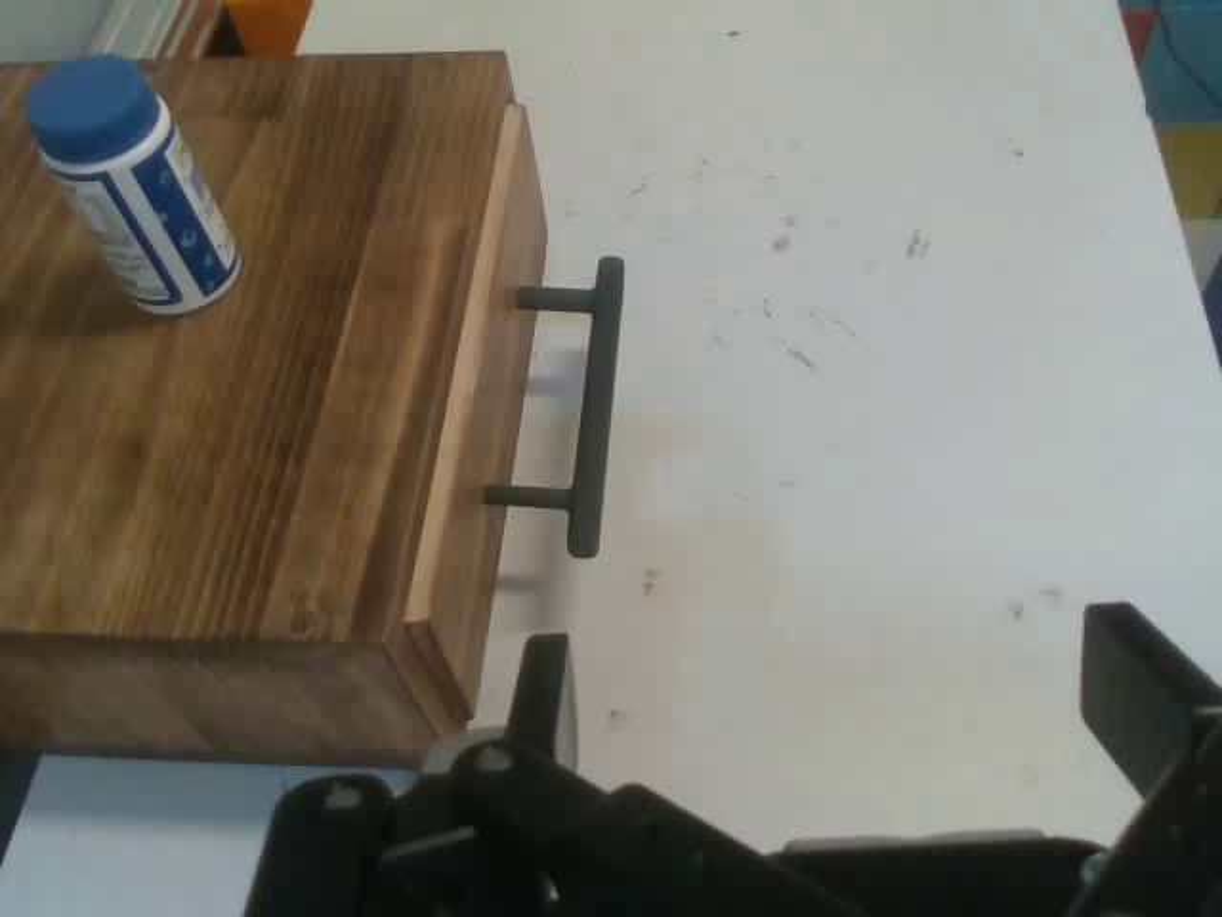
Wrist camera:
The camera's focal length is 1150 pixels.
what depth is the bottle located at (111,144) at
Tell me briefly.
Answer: Maybe 17.9in.
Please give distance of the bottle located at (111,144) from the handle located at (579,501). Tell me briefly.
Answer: Around 9.7in, point to point.
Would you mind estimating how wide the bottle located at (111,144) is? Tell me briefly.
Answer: About 2.0in, judging by the image.
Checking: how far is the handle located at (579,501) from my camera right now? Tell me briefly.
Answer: Looks like 21.4in.
